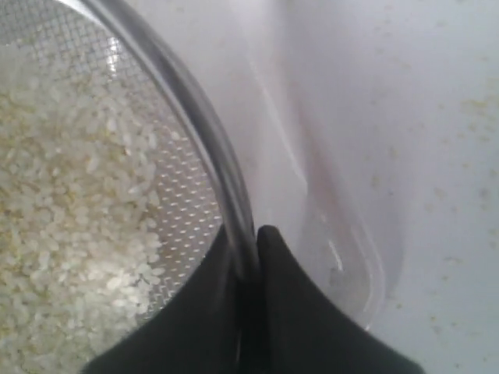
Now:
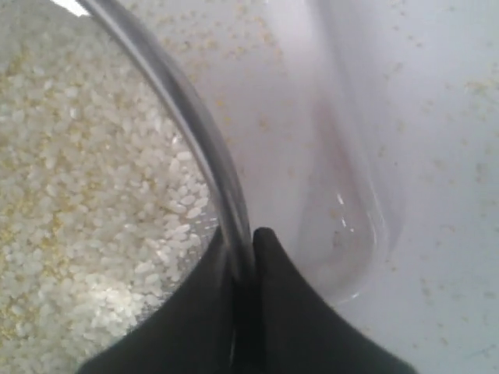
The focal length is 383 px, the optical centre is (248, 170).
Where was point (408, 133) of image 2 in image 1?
[402, 160]
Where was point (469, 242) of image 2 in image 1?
[481, 275]
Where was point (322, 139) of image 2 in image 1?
[308, 172]
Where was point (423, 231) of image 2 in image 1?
[428, 264]
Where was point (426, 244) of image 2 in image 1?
[432, 278]
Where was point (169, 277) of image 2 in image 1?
hidden
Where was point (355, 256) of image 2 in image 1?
[354, 294]
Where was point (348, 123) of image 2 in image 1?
[334, 154]
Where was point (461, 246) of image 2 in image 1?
[471, 279]
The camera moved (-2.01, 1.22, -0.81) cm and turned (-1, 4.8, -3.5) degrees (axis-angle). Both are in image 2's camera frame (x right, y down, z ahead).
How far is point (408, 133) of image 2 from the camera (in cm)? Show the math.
Match in image 1: (402, 160)
Lens distortion: small
Corrected for the turn = (402, 160) rotated by (1, -4.8, 3.5) degrees = (366, 162)
Parallax in x = 366 - 408 = -42 px
Pixels from centre = 366 - 248 = 118 px
Depth = (focal length * move right - pixels from centre * move ahead) / parallax = (383 * (-2.01) - 118 * (-0.81)) / (-42) = (-769.83 - (-95.58)) / (-42) = -674.25 / (-42) = 16.1 cm
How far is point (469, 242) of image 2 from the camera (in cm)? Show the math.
Match in image 1: (481, 275)
Lens distortion: small
Corrected for the turn = (481, 275) rotated by (1, -4.8, 3.5) degrees = (432, 276)
Parallax in x = 432 - 469 = -37 px
Pixels from centre = 432 - 248 = 184 px
Depth = (focal length * move right - pixels from centre * move ahead) / parallax = (383 * (-2.01) - 184 * (-0.81)) / (-37) = (-769.83 - (-149.04)) / (-37) = -620.79 / (-37) = 16.8 cm
